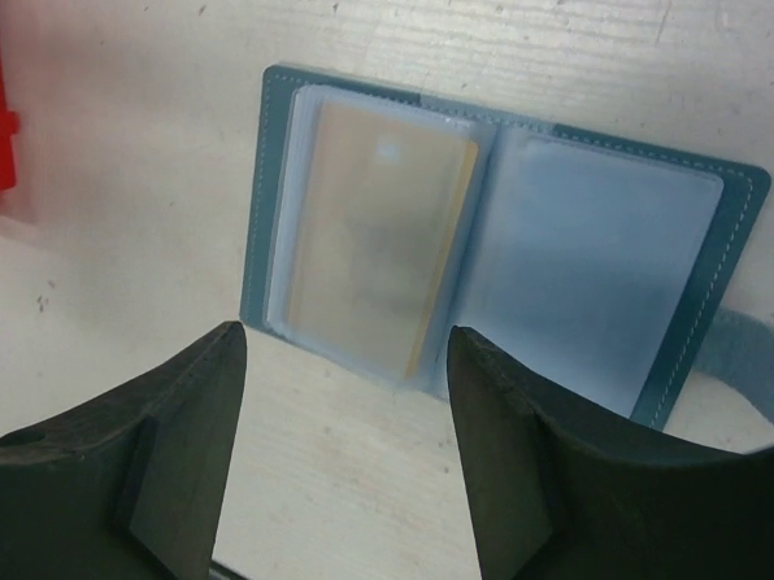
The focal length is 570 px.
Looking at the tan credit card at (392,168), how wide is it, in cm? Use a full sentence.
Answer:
The width across the tan credit card at (392,168) works out to 5.4 centimetres.
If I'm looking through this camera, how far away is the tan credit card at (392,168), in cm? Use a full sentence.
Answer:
From the viewpoint of this photo, the tan credit card at (392,168) is 18.3 centimetres away.
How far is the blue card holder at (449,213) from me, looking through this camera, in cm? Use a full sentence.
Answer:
Looking through the camera, the blue card holder at (449,213) is about 18.1 centimetres away.
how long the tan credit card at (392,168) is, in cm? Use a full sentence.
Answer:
End to end, the tan credit card at (392,168) spans about 8.5 centimetres.
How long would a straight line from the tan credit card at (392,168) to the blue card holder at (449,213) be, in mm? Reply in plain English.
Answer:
Straight-line distance, the tan credit card at (392,168) to the blue card holder at (449,213): 24 millimetres.
